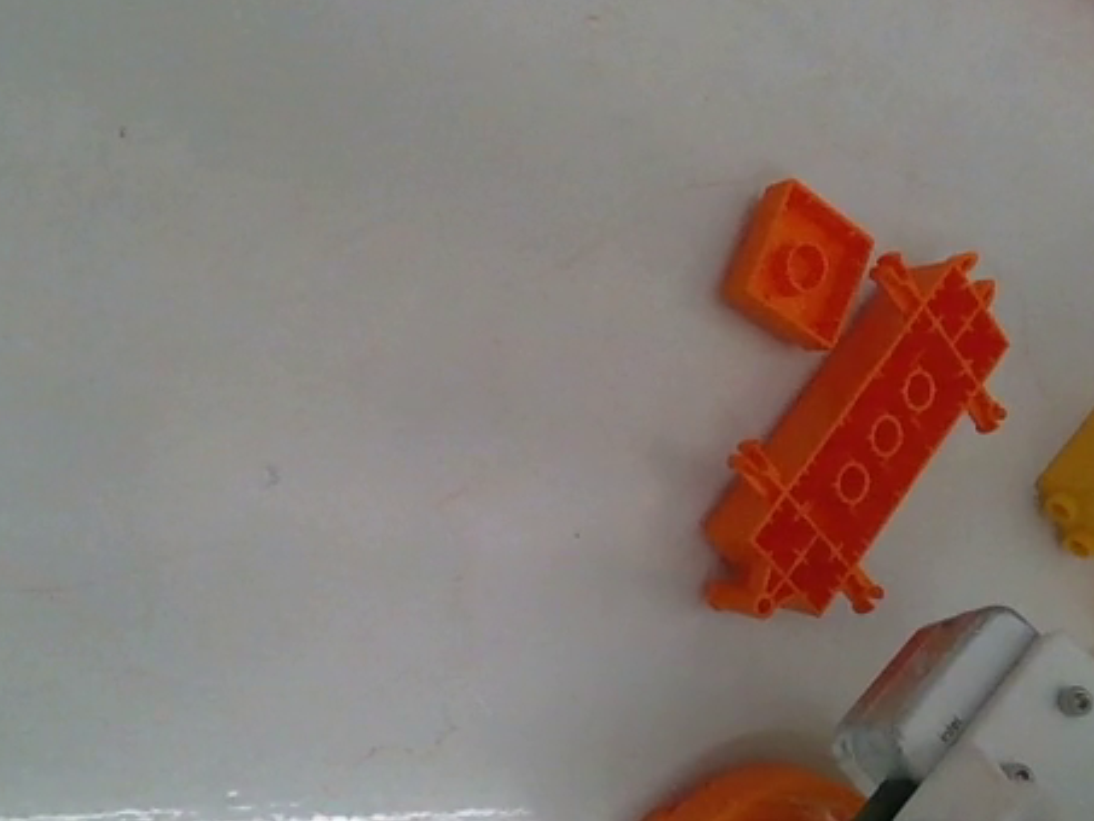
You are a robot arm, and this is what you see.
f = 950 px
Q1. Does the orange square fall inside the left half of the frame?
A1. no

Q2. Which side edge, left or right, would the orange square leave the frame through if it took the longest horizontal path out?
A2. left

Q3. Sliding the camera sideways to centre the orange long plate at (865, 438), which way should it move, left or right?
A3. right

